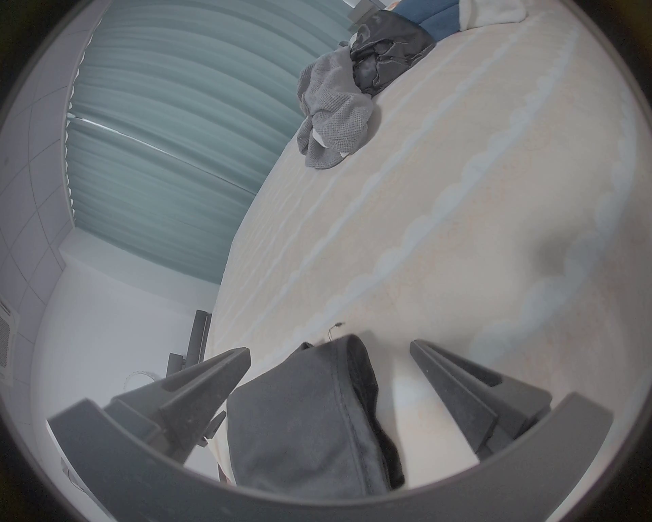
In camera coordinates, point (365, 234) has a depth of 5.7 in.
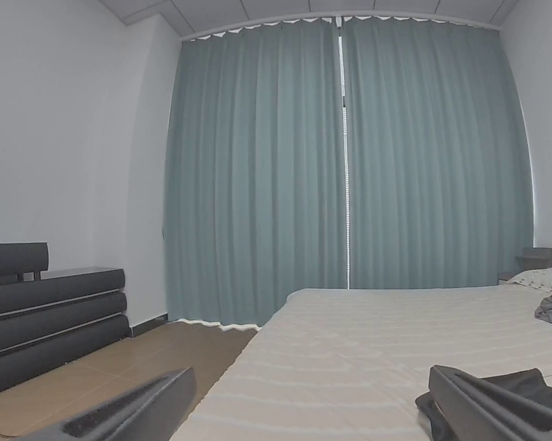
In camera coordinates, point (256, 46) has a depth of 89.6 in.
